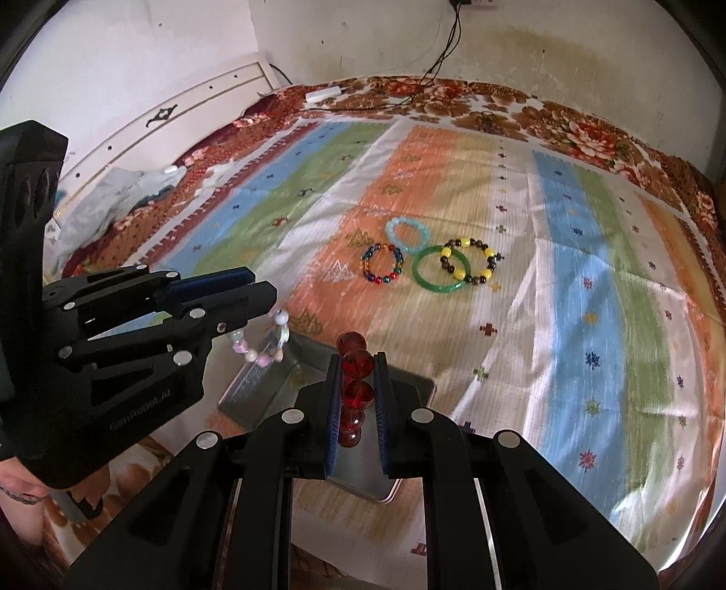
distance from camera to the point at <172, 173>: 62.0 centimetres
Euclidean distance the point at <412, 379> to the point at <170, 293>: 15.8 centimetres
estimated depth of the point at <407, 61>: 76.5 centimetres
